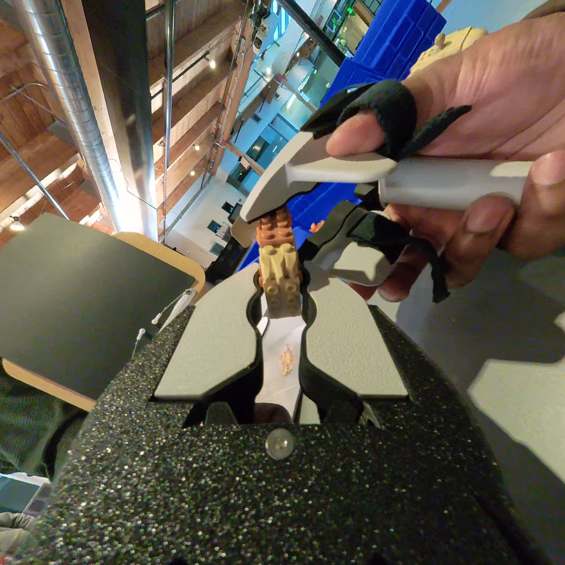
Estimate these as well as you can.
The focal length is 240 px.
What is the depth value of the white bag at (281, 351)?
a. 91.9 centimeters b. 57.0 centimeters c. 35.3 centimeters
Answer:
c. 35.3 centimeters
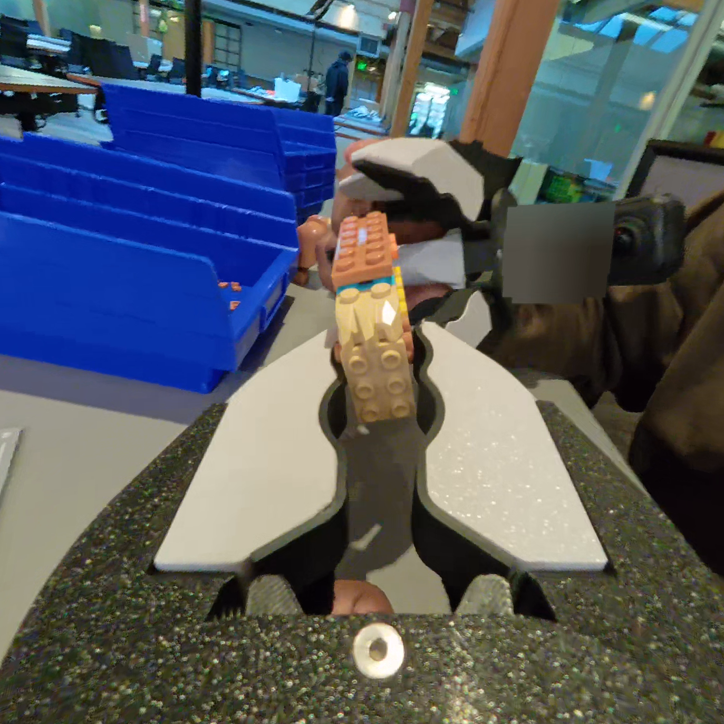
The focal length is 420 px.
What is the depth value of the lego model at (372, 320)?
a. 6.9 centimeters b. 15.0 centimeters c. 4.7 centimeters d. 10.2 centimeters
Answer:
d. 10.2 centimeters
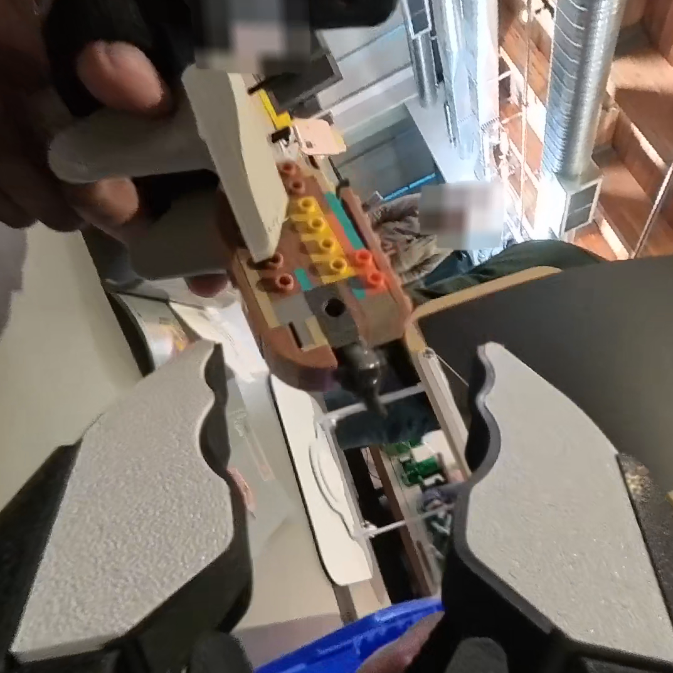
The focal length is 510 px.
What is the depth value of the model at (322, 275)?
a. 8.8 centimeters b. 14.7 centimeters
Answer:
b. 14.7 centimeters
